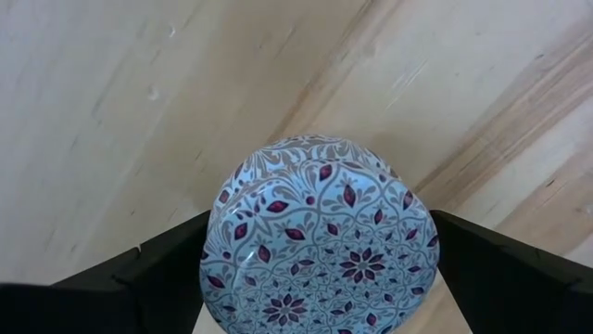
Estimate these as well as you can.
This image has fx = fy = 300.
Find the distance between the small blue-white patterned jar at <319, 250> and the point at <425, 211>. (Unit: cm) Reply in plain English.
Around 2.8 centimeters.
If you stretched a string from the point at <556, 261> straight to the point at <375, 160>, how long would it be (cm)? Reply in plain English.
Roughly 4.7 centimeters.
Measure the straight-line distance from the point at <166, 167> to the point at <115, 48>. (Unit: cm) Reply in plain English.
roughly 3.8 centimeters
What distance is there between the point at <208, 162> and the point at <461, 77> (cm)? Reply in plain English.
About 8.9 centimeters.
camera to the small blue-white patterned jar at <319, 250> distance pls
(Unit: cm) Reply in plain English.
Somewhere near 7.1 centimeters.
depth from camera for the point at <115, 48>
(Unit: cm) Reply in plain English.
Somewhere near 8.4 centimeters.
